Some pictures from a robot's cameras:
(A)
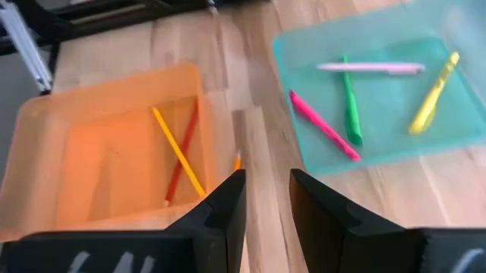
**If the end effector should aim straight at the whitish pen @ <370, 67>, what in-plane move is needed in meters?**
right: 0.164 metres; up: 0.026 metres

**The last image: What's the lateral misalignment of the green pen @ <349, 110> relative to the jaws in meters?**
right: 0.125 metres

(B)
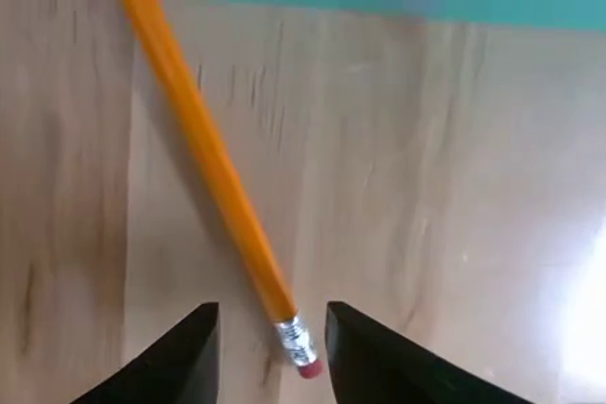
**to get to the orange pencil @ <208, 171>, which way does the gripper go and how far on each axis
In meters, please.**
left: 0.018 metres; up: 0.035 metres; forward: 0.010 metres

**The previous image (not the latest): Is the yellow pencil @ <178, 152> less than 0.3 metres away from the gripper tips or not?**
yes

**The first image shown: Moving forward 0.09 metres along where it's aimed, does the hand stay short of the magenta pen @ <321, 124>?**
yes

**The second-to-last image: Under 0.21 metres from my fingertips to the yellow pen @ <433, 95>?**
no

